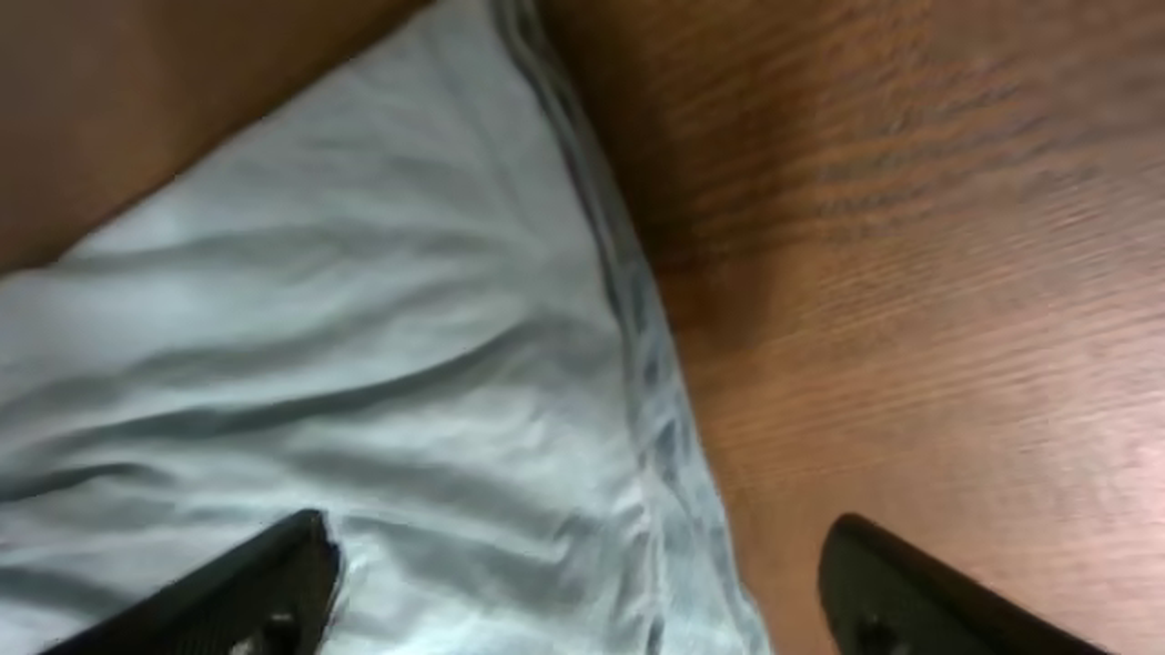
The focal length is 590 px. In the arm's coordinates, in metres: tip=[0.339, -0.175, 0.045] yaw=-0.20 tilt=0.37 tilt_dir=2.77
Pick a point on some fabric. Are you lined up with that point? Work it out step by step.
Fabric: at (350, 335)
Going straight down, the gripper lands at: (657, 397)
Gap right in the image ≈ -0.092 m
Gap up in the image ≈ 0.002 m
Image right, in the arm's axes = (cos(yaw), sin(yaw)) = (cos(-0.20), sin(-0.20)) = (0.980, -0.199)
Image up, in the arm's axes = (-sin(yaw), cos(yaw)) = (0.199, 0.980)
Move = gap right × image right + gap up × image up = -0.092 × (0.980, -0.199) + 0.002 × (0.199, 0.980) = (-0.090, 0.020) m
Target = tip + move = (0.339, -0.175) + (-0.090, 0.020) = (0.249, -0.155) m
Distance to move = √((-0.090)² + 0.020²) = 0.092 m
Lined up (within 0.02 m)? 0.092 ≥ 0.02, so no
